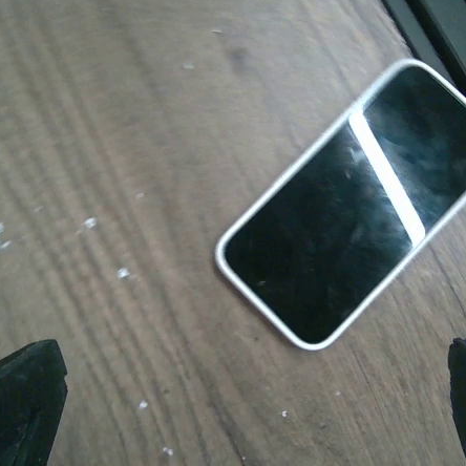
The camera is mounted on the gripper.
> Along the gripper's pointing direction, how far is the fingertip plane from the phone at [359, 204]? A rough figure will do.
12 centimeters
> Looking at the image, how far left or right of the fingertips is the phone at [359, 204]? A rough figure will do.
right by 5 centimeters
